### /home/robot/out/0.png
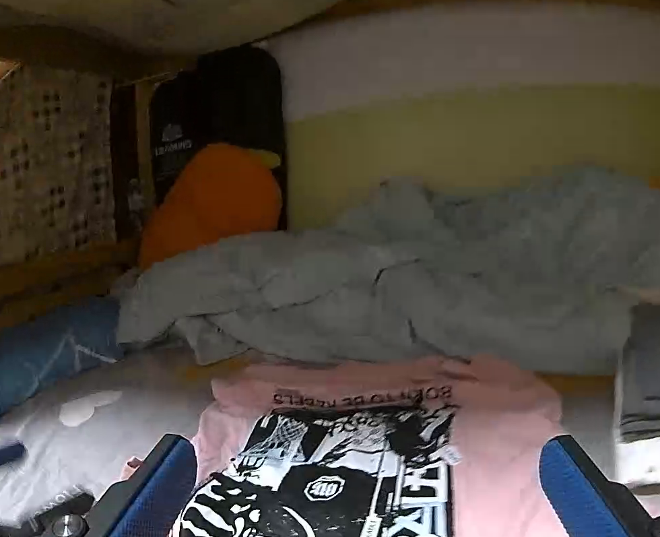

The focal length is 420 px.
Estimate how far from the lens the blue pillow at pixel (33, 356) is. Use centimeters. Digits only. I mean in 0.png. 64.9
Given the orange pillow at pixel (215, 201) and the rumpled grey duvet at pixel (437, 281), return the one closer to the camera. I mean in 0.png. rumpled grey duvet
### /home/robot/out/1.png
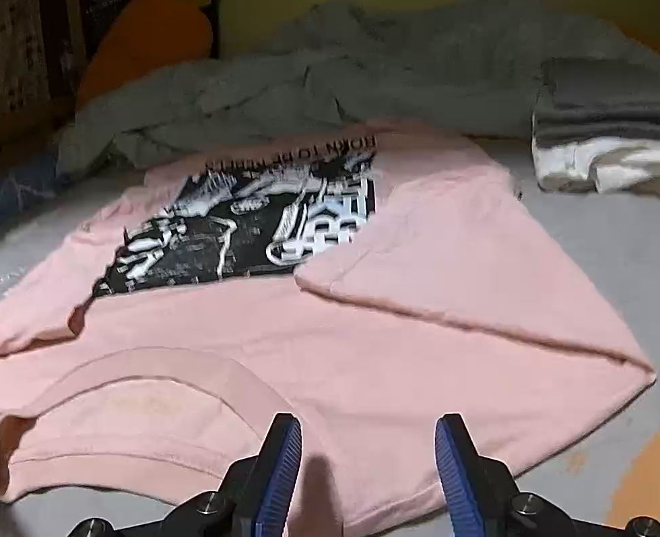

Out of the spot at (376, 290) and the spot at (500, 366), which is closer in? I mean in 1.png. spot at (500, 366)
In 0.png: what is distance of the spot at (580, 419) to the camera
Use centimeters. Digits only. 37.0
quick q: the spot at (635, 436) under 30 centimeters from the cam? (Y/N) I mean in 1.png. Y
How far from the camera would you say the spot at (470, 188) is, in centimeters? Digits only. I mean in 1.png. 29.3
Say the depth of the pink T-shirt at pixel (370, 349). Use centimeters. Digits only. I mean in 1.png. 17.8
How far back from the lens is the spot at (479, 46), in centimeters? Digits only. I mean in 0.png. 99.0
